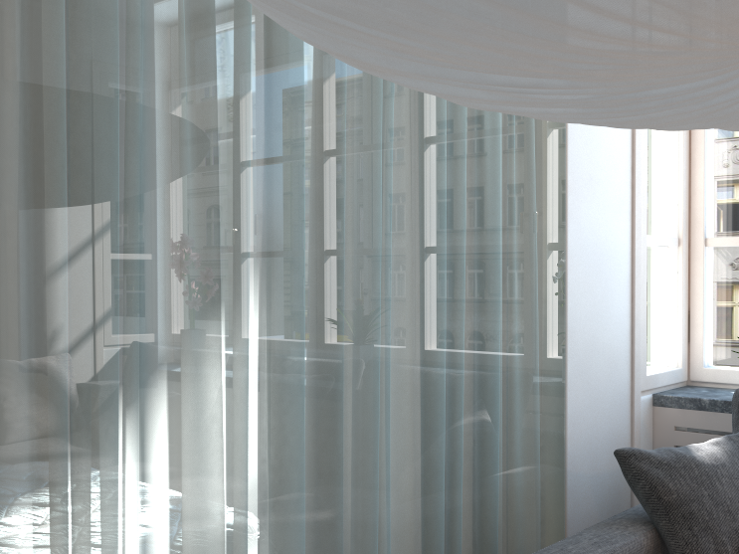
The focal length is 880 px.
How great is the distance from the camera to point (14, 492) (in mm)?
1408

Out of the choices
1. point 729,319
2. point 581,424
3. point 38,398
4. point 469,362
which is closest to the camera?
point 38,398

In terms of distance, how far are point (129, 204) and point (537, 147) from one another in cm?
137

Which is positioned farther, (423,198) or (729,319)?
(729,319)

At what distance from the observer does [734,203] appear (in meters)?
59.3

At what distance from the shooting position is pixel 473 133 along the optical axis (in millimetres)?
2324

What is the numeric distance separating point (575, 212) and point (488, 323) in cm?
58

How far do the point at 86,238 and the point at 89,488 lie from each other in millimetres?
422

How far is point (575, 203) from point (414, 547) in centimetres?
120

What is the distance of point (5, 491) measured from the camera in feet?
4.58

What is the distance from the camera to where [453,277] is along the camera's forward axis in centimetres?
226

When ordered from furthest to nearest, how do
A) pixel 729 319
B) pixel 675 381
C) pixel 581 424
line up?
pixel 729 319
pixel 675 381
pixel 581 424

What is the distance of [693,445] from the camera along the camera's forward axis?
2.49 metres

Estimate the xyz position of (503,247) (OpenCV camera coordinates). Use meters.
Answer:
(0.37, -0.08, 2.43)

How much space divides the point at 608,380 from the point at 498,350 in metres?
0.67

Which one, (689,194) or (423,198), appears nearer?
(423,198)

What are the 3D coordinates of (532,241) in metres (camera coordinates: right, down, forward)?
(0.48, -0.10, 2.54)

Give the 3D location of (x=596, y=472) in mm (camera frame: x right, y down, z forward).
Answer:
(743, 643, 2832)

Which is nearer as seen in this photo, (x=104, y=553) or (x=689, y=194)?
(x=104, y=553)

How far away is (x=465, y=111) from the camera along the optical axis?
2.30 m

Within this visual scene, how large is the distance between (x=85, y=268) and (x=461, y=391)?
1.11 metres

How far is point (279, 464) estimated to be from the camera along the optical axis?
5.96ft

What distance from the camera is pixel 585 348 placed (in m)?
2.78
